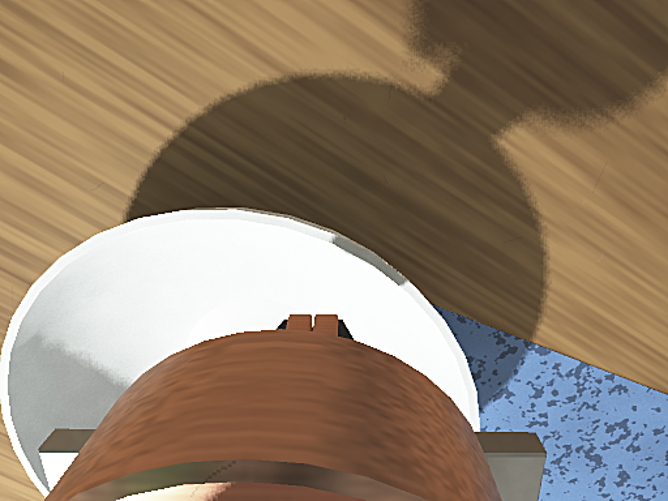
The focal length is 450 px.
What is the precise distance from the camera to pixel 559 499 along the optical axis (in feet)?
0.752

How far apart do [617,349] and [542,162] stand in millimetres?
93

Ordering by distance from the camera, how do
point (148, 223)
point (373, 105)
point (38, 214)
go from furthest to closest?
point (38, 214) > point (373, 105) > point (148, 223)

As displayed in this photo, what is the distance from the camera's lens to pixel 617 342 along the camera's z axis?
196 millimetres

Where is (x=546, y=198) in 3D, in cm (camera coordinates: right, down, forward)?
(8.2, -2.0, 17.5)

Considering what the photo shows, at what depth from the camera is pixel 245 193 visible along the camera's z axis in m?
0.179

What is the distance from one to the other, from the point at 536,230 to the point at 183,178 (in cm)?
14.1

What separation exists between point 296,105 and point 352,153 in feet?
0.089

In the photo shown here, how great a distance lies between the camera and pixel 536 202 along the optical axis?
0.176 m

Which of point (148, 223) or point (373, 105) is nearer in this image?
point (148, 223)

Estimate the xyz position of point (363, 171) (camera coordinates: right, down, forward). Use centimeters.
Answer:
(1.1, -3.0, 17.4)

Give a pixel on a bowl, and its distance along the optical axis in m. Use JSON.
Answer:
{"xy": [196, 299], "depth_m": 0.191}

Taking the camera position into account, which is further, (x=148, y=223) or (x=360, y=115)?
(x=360, y=115)

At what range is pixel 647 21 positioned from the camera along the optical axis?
0.152 m

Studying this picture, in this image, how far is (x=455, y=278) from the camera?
188 millimetres

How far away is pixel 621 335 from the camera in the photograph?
19.5 cm

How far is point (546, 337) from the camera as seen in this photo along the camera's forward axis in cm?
19.7

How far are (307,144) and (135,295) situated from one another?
91 mm
